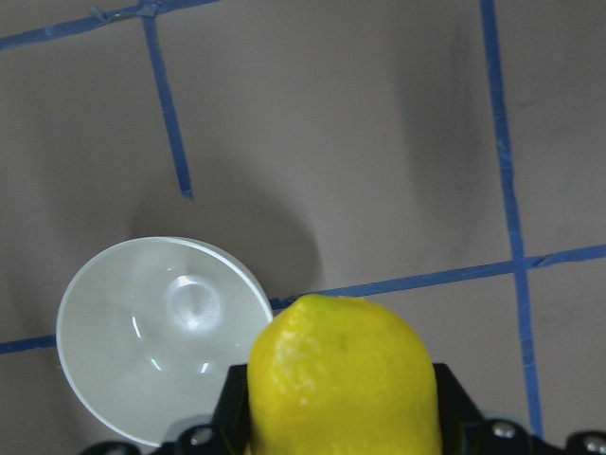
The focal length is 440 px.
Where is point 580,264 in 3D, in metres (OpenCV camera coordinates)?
(0.213, 0.029, 0.339)

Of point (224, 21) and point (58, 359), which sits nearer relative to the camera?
point (224, 21)

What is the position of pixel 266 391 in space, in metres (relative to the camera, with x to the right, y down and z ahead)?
(-0.011, 0.047, 0.128)

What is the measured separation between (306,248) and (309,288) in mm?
33

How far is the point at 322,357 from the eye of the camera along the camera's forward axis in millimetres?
127

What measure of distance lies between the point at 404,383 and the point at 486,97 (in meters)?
0.260

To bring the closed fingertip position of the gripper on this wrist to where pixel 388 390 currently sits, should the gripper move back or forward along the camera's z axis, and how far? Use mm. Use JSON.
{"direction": "back", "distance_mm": 37}

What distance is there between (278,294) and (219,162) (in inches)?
4.53

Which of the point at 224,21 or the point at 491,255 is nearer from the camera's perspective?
the point at 224,21

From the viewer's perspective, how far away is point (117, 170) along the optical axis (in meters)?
0.345

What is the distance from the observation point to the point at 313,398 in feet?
0.399

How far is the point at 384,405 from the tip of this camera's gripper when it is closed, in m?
0.041

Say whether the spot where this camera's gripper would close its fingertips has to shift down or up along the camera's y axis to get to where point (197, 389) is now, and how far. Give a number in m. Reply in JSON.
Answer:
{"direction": "down", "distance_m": 0.072}

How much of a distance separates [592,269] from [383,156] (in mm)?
184

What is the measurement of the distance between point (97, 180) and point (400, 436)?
311mm

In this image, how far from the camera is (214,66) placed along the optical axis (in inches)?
12.86

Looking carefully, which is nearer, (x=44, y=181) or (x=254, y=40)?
(x=254, y=40)

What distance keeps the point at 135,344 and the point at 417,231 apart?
24.0 centimetres

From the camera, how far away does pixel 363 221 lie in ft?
1.121

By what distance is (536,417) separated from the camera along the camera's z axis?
1.192 ft

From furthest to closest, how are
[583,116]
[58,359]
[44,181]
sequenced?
[58,359], [44,181], [583,116]

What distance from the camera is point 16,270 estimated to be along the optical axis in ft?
1.204

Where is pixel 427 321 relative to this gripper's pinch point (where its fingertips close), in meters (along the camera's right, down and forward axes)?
(0.086, 0.018, 0.193)

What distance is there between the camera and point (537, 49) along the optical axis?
0.312 m

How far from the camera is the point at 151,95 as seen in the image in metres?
0.333

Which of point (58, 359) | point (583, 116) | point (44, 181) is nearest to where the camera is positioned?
point (583, 116)

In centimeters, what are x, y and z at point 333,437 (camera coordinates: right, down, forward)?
(0.8, 5.6, 11.8)
